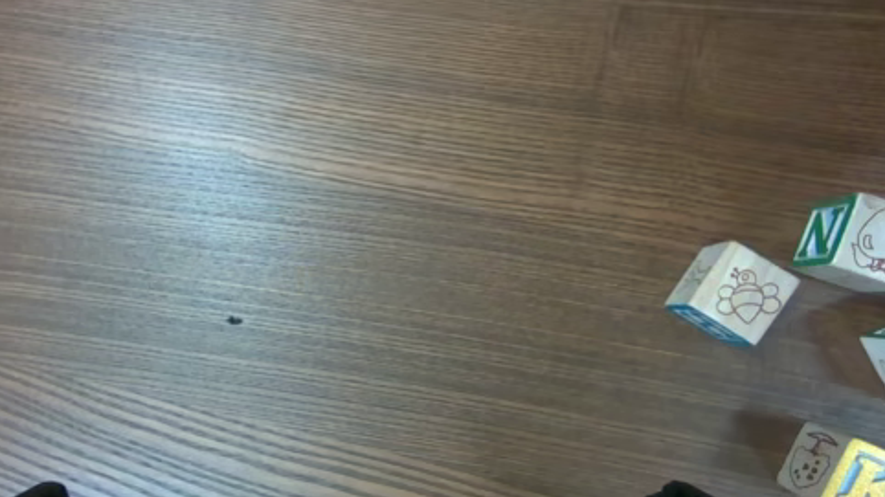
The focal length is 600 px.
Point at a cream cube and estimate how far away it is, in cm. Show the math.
Position in the image: (867, 241)
Edge pixels: (852, 288), (882, 199)
Span in the image = sqrt((882 - 852)^2 + (288 - 199)^2) = 94 px
True span: about 3.4 cm
Depth = focal length * true span / span in the image = 600 * 3.4 / 94 = 21.7 cm
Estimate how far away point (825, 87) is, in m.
0.250
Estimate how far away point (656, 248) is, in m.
0.260
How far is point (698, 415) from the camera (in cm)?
25.7
